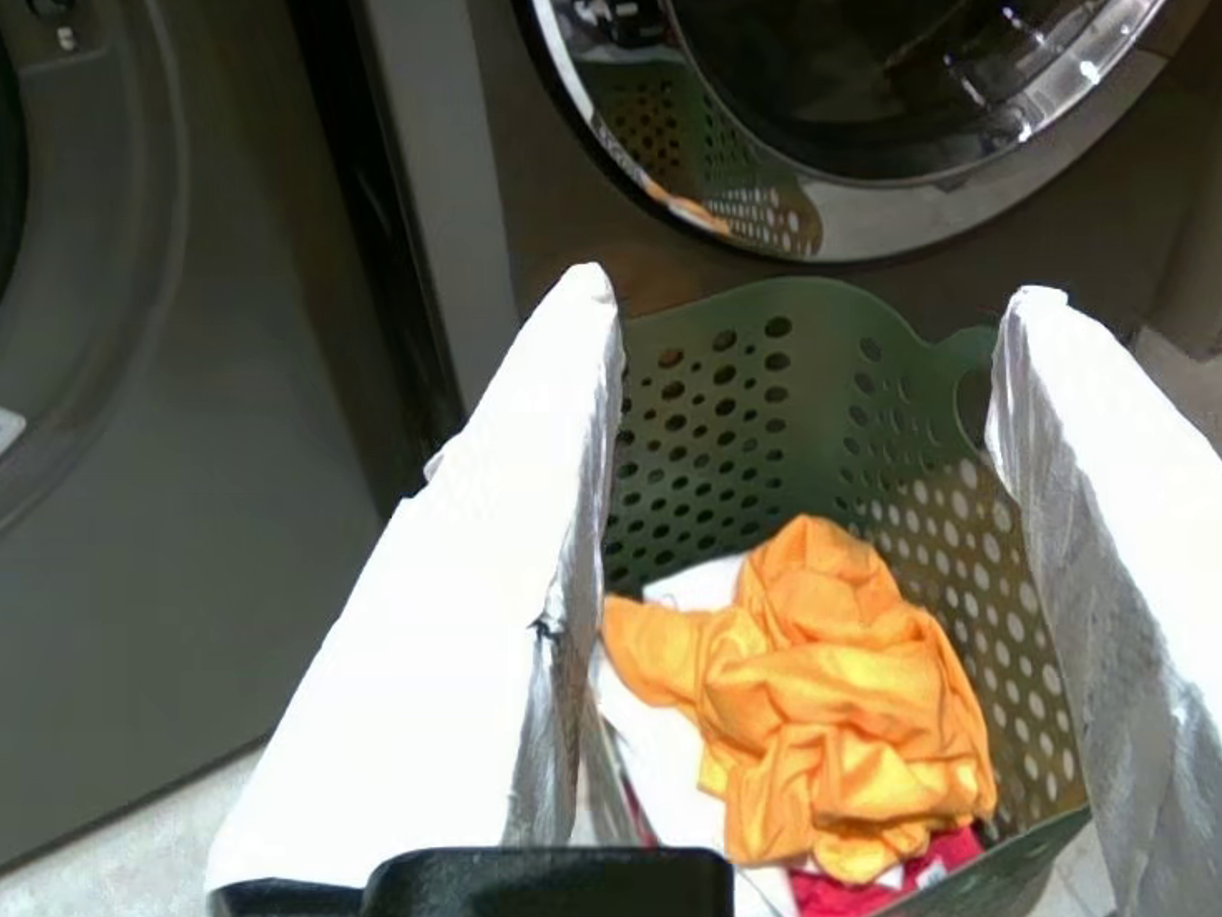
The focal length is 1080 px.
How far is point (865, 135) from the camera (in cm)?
69.2
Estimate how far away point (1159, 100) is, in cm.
80.0
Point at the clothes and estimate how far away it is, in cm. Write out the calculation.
Location: (811, 705)
Edges: (737, 574), (895, 862)
Size in pixels = √((895 - 737)² + (862 - 574)²) = 328 px
True size ≈ 20.8 cm
Distance from the camera = focal length × true size / size in pixels = 1080 × 20.8 / 328 = 68.5 cm
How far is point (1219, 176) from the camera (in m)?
0.984
